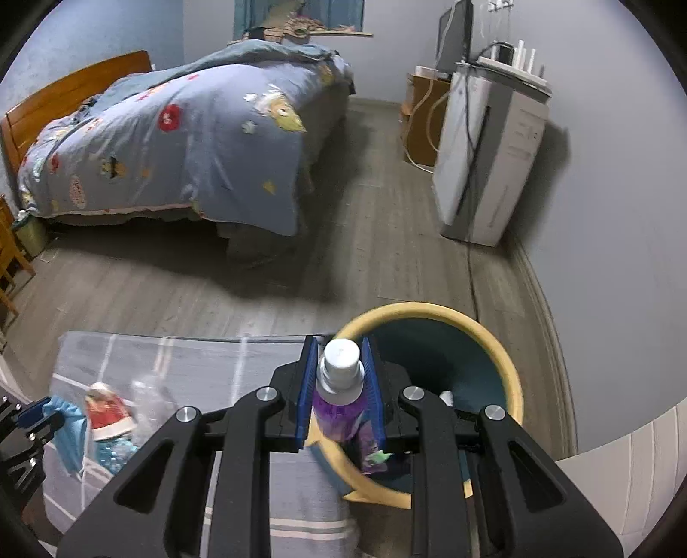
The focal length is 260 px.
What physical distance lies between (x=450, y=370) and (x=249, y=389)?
0.300 m

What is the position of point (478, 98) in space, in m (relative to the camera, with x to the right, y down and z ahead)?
(0.380, -0.500, 0.519)

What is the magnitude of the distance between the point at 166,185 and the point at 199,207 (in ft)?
0.485

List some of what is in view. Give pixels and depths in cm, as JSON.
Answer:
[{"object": "purple bottle", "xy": [341, 397], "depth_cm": 10.7}, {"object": "bin", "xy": [507, 374], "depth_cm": 27.6}]

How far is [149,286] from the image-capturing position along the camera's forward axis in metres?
0.671

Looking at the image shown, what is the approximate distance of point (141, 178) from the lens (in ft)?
1.790

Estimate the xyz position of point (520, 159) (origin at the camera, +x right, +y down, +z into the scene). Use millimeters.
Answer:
(547, -371, 598)

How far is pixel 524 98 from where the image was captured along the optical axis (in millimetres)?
456

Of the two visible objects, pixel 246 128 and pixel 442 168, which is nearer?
pixel 246 128

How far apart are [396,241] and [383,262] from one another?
0.379 feet

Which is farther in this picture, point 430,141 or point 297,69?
point 430,141

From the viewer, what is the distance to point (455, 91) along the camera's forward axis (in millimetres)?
688

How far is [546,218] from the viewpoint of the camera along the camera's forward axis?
61.1 cm

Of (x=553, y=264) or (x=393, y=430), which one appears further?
(x=553, y=264)

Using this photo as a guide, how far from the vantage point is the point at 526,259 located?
715mm

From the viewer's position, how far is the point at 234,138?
1.509 ft

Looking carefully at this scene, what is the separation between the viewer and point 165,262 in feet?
2.419

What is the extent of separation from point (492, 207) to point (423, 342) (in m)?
0.631
